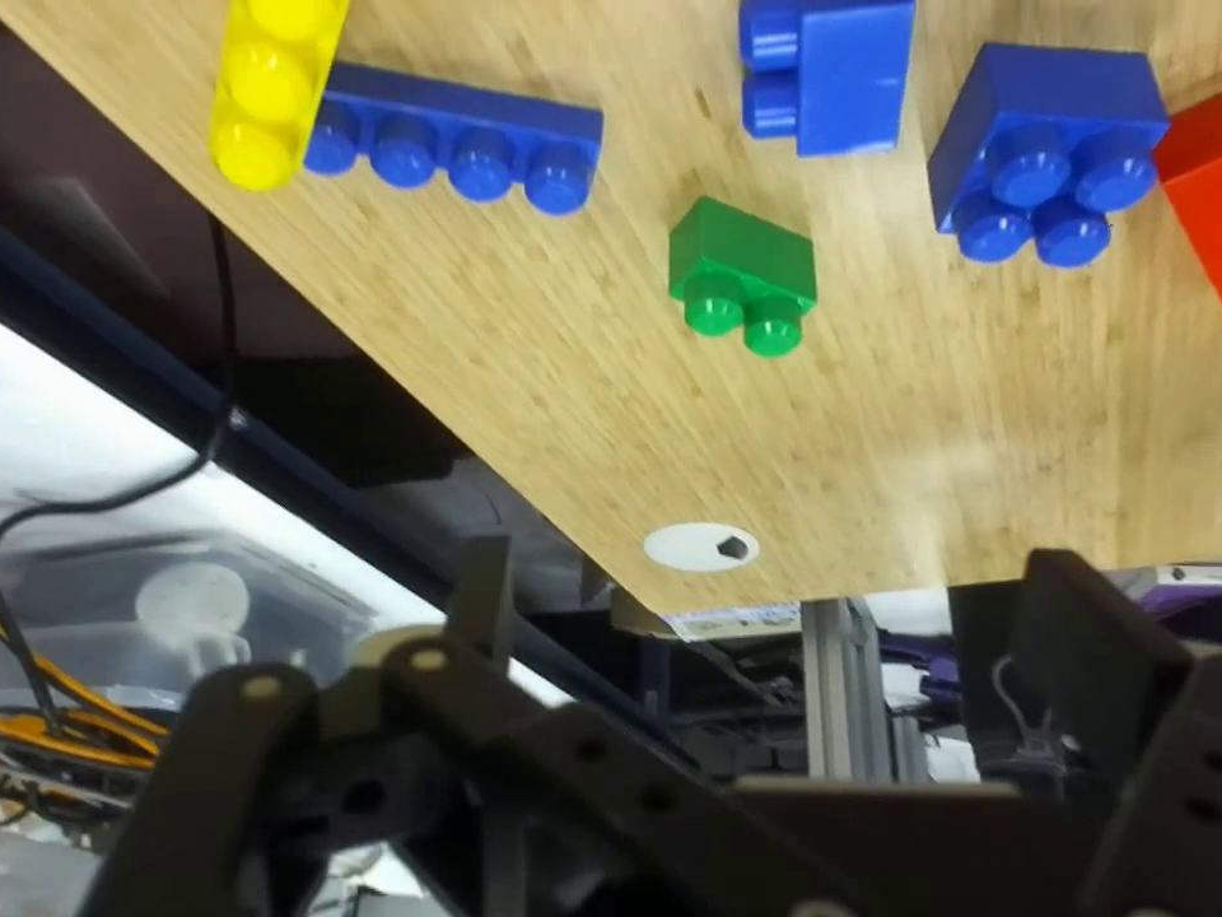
Prompt: If this shot were printed on clear film and looked at from the front, would the small blue block near [504, 138] appear on the right or left of the small green brick near [741, 263]?
Response: Left.

Prompt: Pushed sideways the short way to the frame's border, which border does the long blue brick near [821, 46] hit, left or right?
Response: Right.

Prompt: If x were measured leftward from the right edge, which of the long blue brick near [821, 46] and the image centre would have the higher x, the centre or the object?
Response: The centre.

Prompt: Suppose something hits the small green brick near [741, 263] on the side opposite the small blue block near [504, 138]. Does the small green brick near [741, 263] move right or left in the image?
Response: Left.

